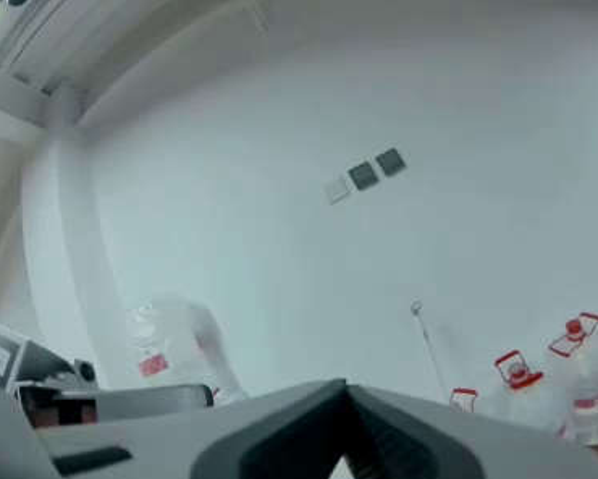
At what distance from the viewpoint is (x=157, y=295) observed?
1107 mm

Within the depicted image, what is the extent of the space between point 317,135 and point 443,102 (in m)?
0.551

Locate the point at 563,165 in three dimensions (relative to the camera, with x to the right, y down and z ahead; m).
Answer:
(1.117, -0.351, 0.664)

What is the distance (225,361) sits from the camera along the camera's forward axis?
3.228 ft

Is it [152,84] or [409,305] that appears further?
[152,84]

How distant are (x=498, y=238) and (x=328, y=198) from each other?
0.681m

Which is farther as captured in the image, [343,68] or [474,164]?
[343,68]

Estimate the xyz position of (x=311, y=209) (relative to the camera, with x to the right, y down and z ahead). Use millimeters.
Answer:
(45, -115, 939)

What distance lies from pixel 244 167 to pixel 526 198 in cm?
117.4

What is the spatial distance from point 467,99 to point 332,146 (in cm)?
62.9

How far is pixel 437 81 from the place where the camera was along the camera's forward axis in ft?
2.789

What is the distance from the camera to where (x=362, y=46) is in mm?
954

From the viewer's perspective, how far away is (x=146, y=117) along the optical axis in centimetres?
125.5

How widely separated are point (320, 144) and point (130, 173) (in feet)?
3.431

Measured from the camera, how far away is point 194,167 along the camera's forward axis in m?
1.107

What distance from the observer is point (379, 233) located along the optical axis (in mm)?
862

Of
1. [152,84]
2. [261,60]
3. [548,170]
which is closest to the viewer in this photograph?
[548,170]

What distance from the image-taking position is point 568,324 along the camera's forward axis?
1.821 feet

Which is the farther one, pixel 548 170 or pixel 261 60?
pixel 261 60

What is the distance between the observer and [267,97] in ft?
3.427

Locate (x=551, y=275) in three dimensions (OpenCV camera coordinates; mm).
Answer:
(1000, 135, 651)

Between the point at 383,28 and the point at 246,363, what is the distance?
1.657m

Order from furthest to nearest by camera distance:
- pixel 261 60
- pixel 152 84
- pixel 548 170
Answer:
pixel 152 84 → pixel 261 60 → pixel 548 170
